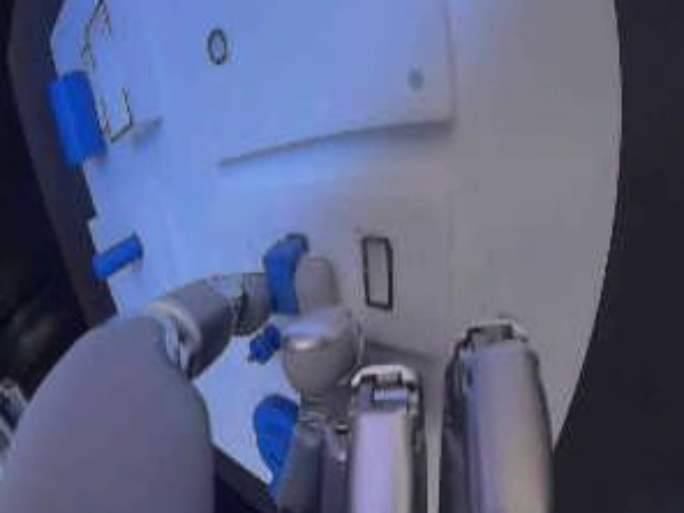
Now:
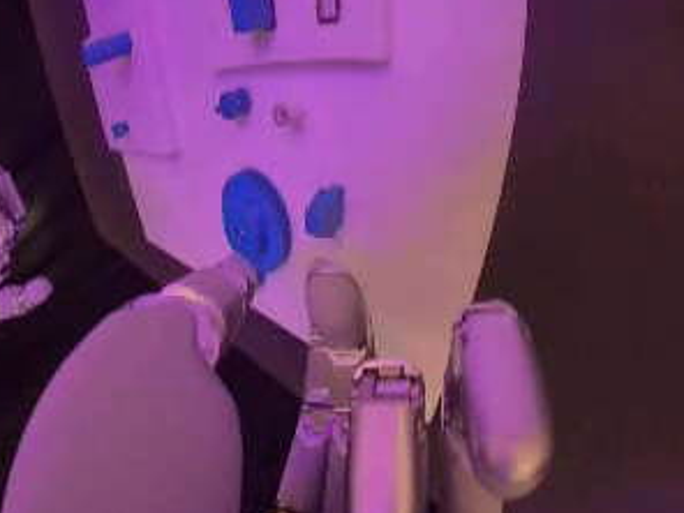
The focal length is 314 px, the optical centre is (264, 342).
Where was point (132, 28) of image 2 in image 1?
[141, 231]
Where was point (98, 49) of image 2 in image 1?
[110, 258]
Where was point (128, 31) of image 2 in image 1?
[136, 233]
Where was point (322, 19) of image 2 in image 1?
[371, 301]
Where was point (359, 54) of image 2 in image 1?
[413, 345]
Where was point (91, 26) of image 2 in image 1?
[96, 207]
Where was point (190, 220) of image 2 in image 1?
[215, 415]
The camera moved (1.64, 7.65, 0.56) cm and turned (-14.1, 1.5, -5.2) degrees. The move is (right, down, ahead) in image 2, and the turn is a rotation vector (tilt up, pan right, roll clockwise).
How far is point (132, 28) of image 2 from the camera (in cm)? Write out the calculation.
In image 1: (141, 231)
Lens distortion: too large to triangulate
Estimated depth ≈ 19.9 cm
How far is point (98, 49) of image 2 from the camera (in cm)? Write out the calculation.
In image 1: (110, 258)
Lens distortion: too large to triangulate
Estimated depth ≈ 18.2 cm
